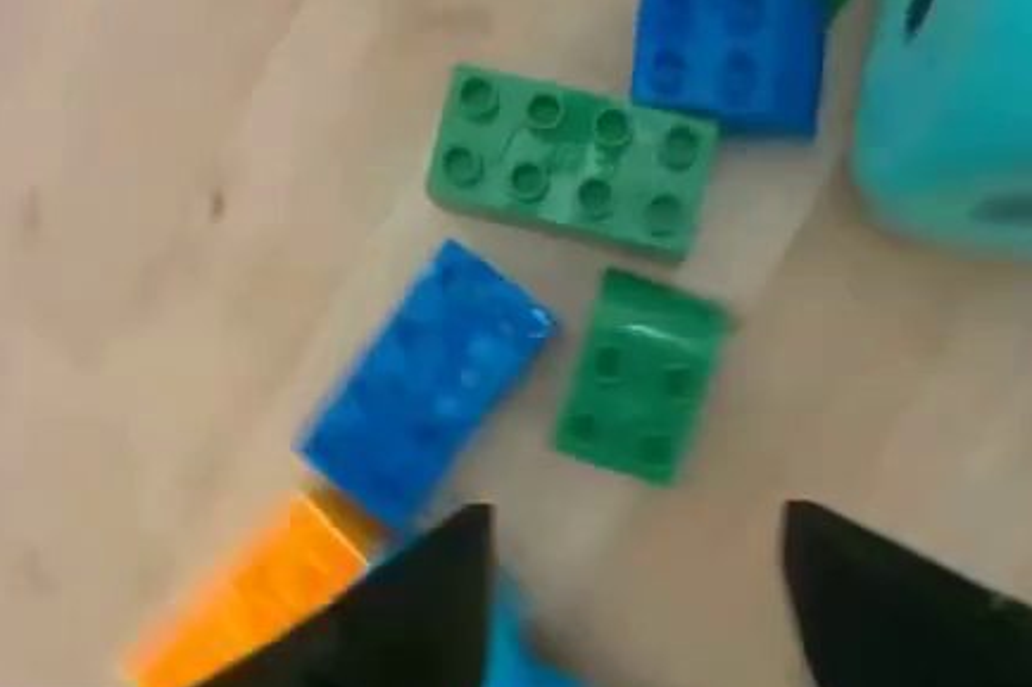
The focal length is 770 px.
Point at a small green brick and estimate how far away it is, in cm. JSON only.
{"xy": [633, 372], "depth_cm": 18.1}
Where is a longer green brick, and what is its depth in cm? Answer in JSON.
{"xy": [574, 167], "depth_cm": 17.8}
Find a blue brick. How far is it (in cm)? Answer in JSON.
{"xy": [426, 386], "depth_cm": 18.2}
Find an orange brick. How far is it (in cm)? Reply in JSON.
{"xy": [250, 597], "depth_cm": 18.7}
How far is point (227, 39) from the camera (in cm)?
19.9
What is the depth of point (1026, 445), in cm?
19.6
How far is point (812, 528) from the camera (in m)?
0.10
